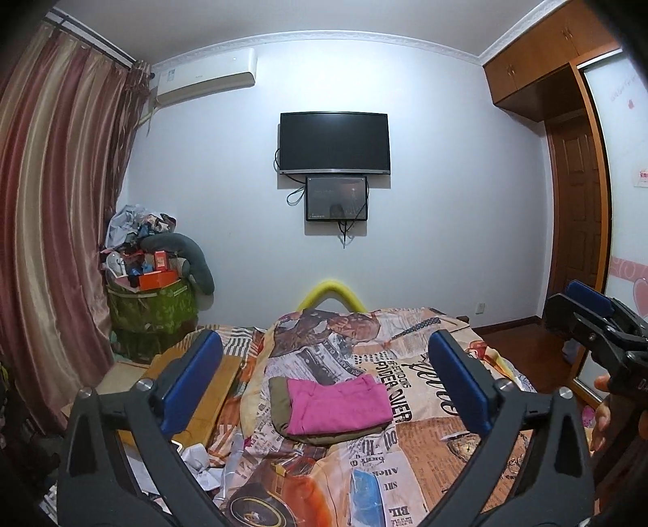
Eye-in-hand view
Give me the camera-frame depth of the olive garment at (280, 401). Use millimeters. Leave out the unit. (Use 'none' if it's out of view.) 551
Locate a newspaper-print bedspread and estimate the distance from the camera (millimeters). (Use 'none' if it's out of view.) (425, 446), 376 millimeters
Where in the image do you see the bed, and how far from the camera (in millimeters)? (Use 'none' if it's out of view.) (438, 410), 468 millimeters
